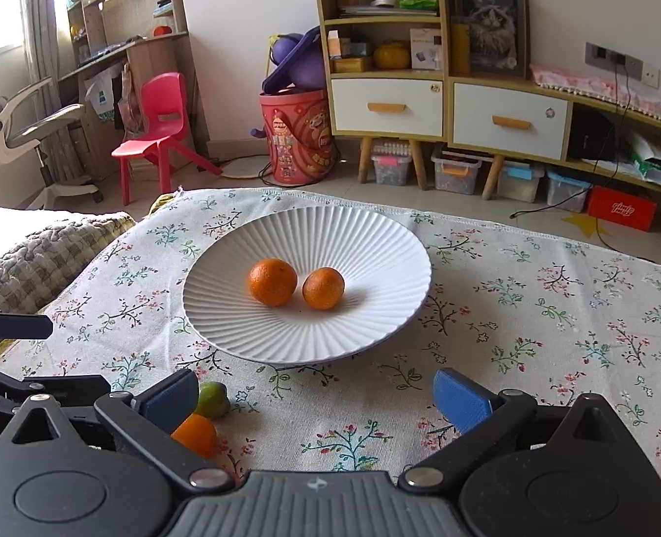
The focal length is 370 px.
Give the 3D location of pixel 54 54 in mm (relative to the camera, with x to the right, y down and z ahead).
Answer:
(-1525, -1244, 1339)

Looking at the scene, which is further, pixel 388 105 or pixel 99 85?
pixel 99 85

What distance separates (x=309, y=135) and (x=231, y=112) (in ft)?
1.863

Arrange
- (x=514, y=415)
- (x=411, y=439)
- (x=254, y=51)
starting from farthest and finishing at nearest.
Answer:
(x=254, y=51), (x=411, y=439), (x=514, y=415)

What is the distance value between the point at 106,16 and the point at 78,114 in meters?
0.861

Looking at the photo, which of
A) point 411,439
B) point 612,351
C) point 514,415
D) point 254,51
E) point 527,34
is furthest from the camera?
point 254,51

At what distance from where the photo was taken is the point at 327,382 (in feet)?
0.829

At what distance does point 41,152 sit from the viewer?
49.12 inches

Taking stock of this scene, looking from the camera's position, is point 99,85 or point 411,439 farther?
point 99,85

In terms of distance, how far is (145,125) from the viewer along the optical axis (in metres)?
1.395

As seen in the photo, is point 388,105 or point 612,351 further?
point 388,105

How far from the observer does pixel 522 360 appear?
0.254 m

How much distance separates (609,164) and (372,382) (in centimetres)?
114.0

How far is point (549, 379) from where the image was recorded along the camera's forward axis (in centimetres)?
23.5

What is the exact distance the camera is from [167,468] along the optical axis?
0.054 m

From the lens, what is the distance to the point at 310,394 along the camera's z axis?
0.244 metres

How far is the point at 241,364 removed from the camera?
0.271m

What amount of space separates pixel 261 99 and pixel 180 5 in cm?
79.0

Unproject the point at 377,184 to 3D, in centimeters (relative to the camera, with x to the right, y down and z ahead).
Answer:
(17.0, -30.3, 128.3)

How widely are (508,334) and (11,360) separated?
49.5cm

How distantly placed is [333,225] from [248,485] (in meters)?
0.330

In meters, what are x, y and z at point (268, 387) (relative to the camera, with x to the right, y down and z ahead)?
(-0.045, 0.086, 0.252)

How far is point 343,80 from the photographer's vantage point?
1.048m
